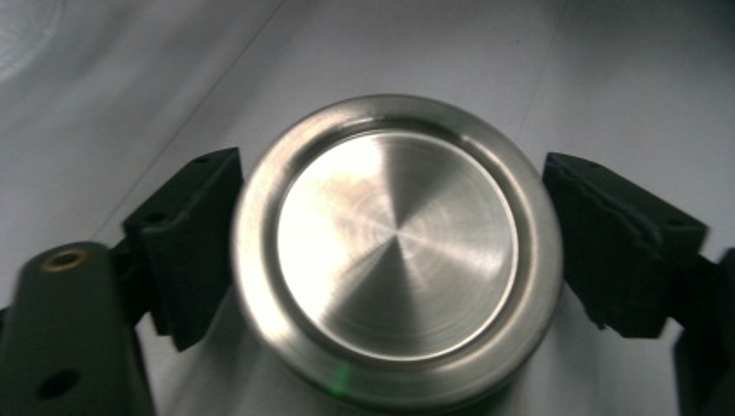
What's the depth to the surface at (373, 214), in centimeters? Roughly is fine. Roughly 8 cm from the viewpoint.
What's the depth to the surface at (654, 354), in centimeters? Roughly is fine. Somewhere near 9 cm.
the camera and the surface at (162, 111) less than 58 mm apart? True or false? false
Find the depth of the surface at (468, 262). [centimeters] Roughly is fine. It's about 7 cm away.
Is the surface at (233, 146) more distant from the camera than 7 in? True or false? false
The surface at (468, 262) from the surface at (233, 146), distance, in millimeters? It comes to 75 mm.
